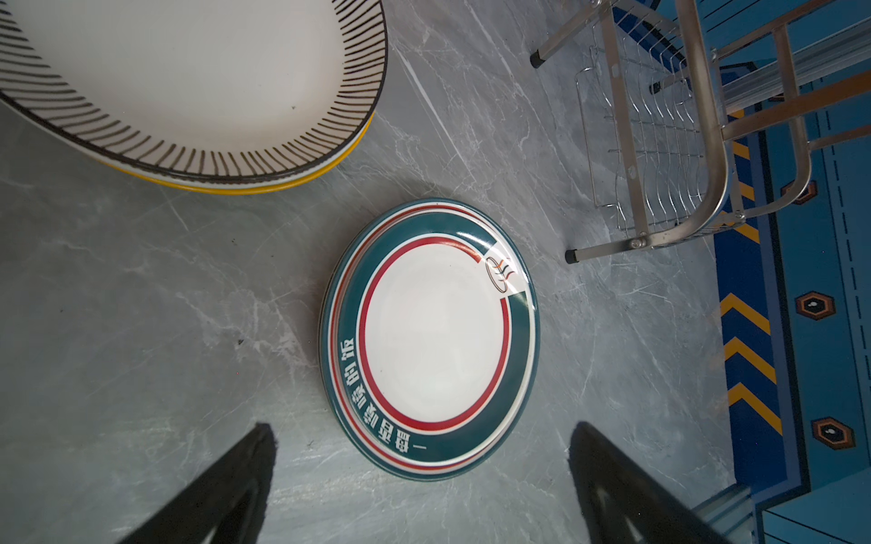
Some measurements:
Question: Tell me the distance from the viewpoint to the plate at x=431, y=312. A rough figure will do. Reply in plain English.
Answer: In camera coordinates, the plate at x=431, y=312 has a depth of 0.25 metres.

Question: Would the tool's pointing direction hit within 0.04 metres of the plate at x=431, y=312? Yes or no?
Answer: No

